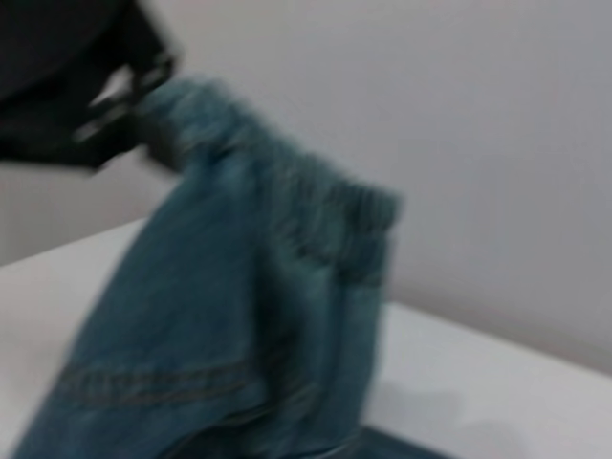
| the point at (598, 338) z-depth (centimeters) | 41 |
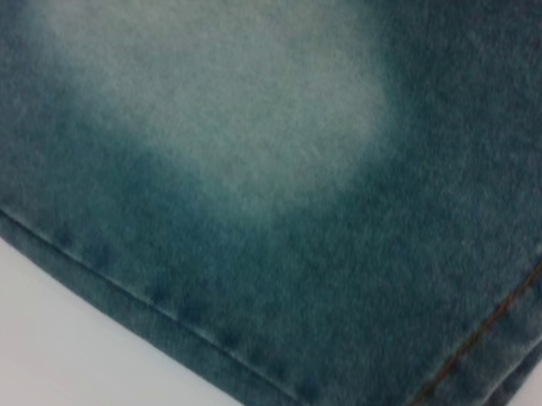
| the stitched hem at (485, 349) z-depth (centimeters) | 19 |
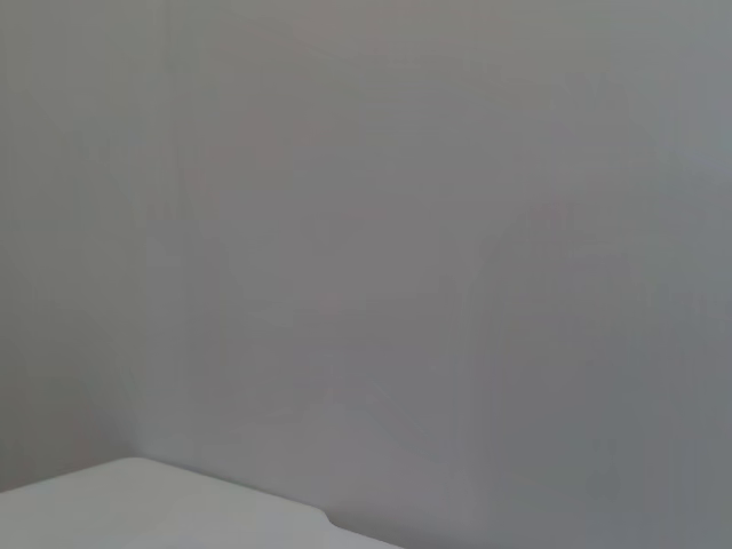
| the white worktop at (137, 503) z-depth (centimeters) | 79 |
